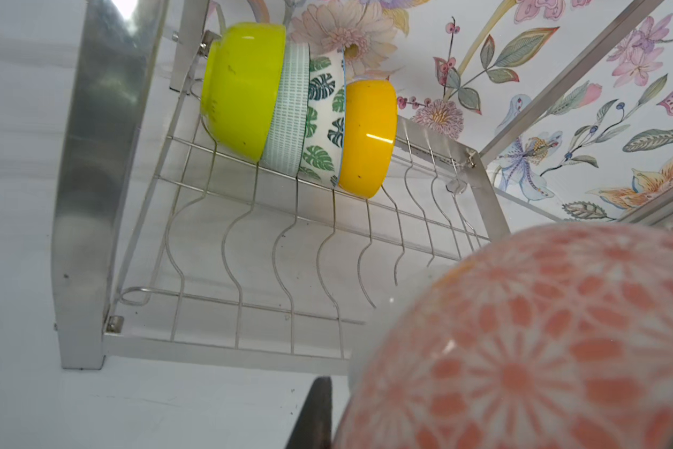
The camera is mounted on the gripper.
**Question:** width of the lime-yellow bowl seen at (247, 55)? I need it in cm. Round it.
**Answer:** 6 centimeters.

